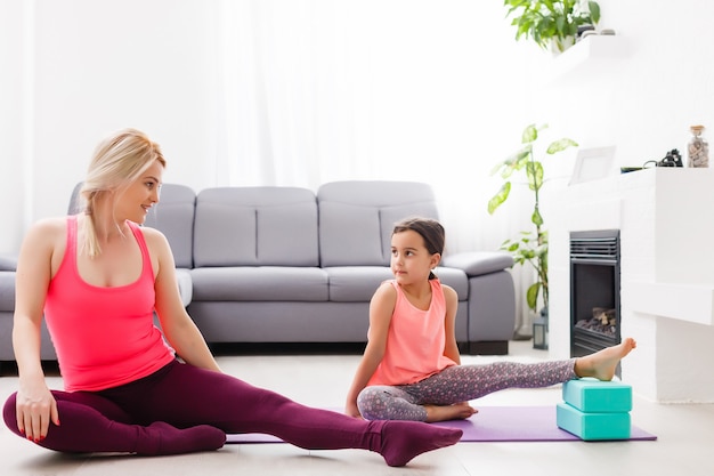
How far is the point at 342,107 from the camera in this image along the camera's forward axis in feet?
17.1

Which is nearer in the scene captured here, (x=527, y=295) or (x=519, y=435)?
(x=519, y=435)

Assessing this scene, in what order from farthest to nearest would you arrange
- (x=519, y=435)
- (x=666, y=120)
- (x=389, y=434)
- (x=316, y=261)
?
(x=316, y=261) → (x=666, y=120) → (x=519, y=435) → (x=389, y=434)

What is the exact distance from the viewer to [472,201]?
5.18 metres

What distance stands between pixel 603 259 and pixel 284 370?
5.07 ft

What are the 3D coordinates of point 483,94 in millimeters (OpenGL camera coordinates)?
(878, 1001, -5238)

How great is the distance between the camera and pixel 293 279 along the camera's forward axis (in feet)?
13.3

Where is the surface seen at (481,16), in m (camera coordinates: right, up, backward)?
(0.87, 1.54, -5.22)

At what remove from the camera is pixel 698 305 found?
253 cm

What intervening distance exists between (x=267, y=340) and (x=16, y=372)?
1246 mm

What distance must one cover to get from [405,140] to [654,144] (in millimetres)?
1979

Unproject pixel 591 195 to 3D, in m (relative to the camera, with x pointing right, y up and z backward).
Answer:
(1.09, 0.20, -3.51)

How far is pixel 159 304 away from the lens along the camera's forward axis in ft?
7.09

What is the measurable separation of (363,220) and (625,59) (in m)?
1.81

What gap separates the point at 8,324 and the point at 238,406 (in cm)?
195

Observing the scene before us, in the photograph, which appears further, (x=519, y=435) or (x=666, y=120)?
(x=666, y=120)

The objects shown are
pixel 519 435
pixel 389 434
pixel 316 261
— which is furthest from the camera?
pixel 316 261

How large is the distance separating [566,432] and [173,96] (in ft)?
12.5

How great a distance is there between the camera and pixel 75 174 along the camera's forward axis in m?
5.07

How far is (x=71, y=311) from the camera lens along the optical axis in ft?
6.31

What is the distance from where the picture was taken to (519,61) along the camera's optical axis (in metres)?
5.24

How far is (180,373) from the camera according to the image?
2.06 m

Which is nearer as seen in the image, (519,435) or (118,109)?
(519,435)
